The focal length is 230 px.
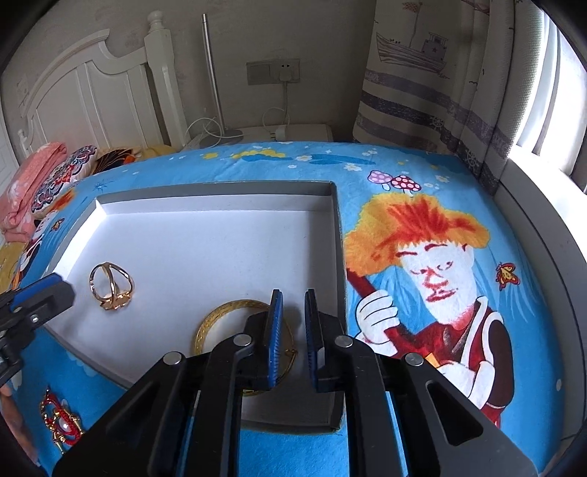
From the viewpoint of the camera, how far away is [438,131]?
36.3 centimetres

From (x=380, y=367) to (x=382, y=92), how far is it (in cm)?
50.4

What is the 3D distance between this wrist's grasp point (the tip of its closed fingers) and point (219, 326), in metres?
0.052

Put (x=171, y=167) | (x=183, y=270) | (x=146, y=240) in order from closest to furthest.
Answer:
(x=183, y=270), (x=146, y=240), (x=171, y=167)

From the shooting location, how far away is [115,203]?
0.654 feet

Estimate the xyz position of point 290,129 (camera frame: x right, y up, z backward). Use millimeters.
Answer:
(-17, 376, -684)

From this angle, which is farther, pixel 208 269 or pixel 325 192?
pixel 325 192

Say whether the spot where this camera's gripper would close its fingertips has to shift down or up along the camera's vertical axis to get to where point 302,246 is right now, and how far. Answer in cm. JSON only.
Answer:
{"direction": "up", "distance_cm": 3.4}

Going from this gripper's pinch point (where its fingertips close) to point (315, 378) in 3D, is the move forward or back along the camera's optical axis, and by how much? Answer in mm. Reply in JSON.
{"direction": "back", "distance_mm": 62}

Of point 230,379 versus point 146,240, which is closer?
point 230,379

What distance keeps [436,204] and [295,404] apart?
22.2 centimetres

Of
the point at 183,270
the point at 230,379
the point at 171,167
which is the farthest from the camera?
the point at 171,167

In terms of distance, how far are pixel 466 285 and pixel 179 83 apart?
0.941 meters

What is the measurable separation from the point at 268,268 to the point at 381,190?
14.3 cm

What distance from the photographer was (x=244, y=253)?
16.9cm

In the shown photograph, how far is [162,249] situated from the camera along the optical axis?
17.5cm

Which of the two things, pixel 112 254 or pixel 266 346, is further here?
pixel 112 254

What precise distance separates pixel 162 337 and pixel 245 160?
0.217 m

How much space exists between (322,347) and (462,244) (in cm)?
17.4

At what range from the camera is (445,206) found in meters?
0.203

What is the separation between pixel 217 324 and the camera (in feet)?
0.433

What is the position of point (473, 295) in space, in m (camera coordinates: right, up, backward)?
(0.142, -0.042, -0.135)

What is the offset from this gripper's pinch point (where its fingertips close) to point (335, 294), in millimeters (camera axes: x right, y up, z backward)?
(25, 3, -12)

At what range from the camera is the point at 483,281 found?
0.141 metres

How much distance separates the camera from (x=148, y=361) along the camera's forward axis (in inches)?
4.41

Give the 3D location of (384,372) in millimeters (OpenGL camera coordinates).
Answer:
(32, -47, -67)

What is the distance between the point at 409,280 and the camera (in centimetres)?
14.9
